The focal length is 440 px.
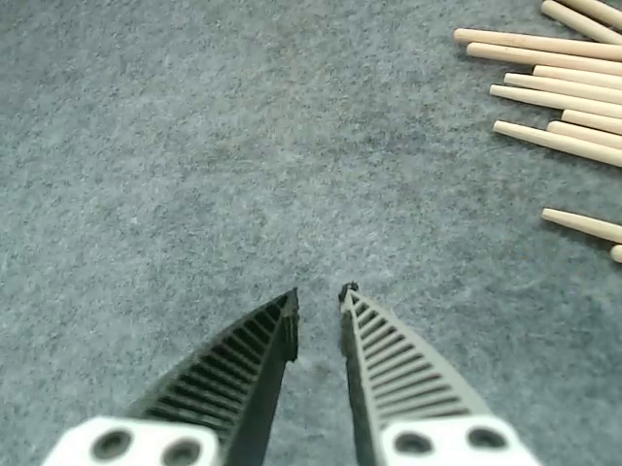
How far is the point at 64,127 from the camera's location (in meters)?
0.275

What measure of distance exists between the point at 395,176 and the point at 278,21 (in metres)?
0.126

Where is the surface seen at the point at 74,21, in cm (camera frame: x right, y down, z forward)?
(-17.3, -15.4, 32.3)

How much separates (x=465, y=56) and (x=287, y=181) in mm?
98

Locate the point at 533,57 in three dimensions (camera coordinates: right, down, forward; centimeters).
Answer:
(9.2, -7.1, 18.1)

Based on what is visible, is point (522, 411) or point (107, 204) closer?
point (522, 411)

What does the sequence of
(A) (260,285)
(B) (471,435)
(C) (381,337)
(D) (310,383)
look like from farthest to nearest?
(A) (260,285) → (D) (310,383) → (C) (381,337) → (B) (471,435)

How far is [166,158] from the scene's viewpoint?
0.235 metres

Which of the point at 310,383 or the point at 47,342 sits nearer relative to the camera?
the point at 310,383

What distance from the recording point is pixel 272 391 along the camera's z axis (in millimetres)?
105

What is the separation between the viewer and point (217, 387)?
88 millimetres

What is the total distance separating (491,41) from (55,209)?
23.9cm

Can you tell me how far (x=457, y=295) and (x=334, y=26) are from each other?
156 millimetres

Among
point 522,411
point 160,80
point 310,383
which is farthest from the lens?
point 160,80

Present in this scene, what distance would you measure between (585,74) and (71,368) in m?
0.250

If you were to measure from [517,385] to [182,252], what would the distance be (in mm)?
148

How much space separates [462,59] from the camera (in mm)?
198

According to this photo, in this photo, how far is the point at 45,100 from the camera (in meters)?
0.294

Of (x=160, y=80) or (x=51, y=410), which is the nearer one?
(x=51, y=410)

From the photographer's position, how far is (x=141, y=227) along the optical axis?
8.72 inches

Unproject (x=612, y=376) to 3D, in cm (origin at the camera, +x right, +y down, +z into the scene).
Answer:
(9.3, 4.4, 13.4)

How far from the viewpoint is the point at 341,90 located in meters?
0.213

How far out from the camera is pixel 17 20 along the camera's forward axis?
0.354 metres
